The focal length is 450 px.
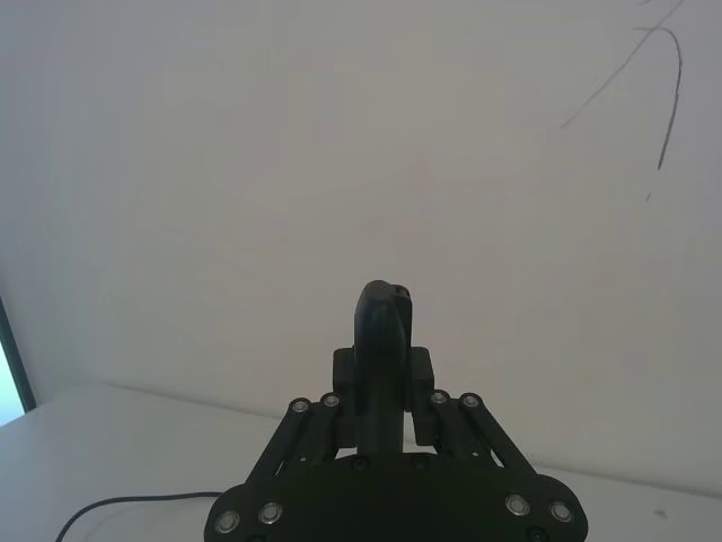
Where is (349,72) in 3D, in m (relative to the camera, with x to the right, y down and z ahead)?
(-0.012, -0.189, 0.424)

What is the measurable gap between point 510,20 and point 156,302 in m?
0.554

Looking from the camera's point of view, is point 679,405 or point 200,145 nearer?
point 679,405

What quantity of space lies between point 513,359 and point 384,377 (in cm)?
34.3

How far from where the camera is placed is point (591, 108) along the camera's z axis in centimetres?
36.0

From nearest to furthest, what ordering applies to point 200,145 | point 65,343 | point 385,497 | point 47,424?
point 385,497 < point 200,145 < point 47,424 < point 65,343

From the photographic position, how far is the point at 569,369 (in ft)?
1.431

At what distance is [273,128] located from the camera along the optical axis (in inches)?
18.63

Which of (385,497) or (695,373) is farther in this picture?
(695,373)

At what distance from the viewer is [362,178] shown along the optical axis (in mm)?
453

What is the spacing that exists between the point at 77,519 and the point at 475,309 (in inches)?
18.59

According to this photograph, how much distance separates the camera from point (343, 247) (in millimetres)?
487

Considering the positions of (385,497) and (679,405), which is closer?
(385,497)

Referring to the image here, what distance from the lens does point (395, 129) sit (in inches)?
16.72

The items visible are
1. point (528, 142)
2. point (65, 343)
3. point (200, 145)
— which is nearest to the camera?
point (528, 142)

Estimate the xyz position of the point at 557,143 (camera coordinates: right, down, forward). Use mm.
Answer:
(168, -108, 378)

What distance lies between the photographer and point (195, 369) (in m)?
0.645

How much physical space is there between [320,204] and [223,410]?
348 millimetres

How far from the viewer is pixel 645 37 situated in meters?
0.333

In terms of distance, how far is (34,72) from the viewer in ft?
1.901

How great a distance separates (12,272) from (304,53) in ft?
2.145

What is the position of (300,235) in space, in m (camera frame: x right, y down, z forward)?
(-0.068, -0.039, 0.503)

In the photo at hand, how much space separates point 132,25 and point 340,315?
0.406m
